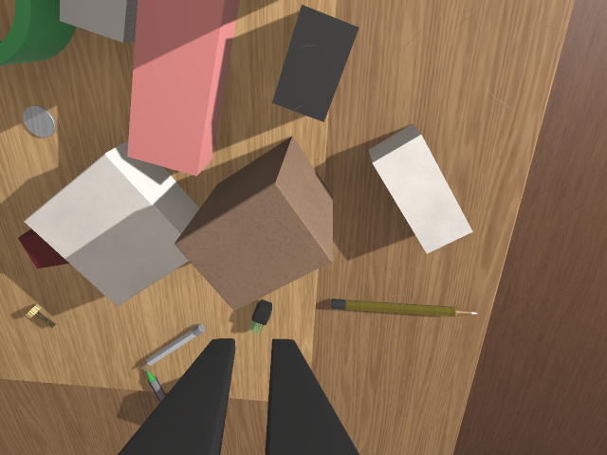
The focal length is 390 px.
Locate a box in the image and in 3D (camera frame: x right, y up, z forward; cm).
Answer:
(262, 227), at (-2.4, 0.0, 22.2)

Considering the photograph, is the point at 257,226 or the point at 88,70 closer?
the point at 257,226

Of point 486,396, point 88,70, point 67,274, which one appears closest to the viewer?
point 88,70

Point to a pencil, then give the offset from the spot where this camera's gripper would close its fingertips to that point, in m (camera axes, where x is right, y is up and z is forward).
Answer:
(398,308), offset (0.102, -0.041, 0.245)

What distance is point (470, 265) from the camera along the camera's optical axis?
13.51 inches

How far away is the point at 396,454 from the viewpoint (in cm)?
47.0

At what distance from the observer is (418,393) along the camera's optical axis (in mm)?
420

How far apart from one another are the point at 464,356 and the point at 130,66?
394mm

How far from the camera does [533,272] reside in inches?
47.34

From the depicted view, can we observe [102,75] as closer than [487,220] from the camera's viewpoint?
Yes

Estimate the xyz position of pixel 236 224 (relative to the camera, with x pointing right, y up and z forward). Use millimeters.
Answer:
(-38, 2, 223)

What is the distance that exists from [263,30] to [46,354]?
407mm

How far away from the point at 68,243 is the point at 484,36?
33.5 cm

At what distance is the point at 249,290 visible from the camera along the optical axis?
0.244 metres

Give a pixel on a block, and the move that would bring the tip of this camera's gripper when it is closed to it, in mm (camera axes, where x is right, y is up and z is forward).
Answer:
(314,63), offset (21, 131, 116)

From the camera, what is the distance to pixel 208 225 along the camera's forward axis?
0.224m

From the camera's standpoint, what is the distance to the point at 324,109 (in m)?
0.242

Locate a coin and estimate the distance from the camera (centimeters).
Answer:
(39,121), 30.4 centimeters

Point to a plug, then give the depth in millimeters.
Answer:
(261,316), 363 millimeters

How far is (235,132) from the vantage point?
0.300 meters

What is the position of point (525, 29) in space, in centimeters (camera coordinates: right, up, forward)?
(14.7, 13.1, 25.8)

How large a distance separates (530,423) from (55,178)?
1.796 metres
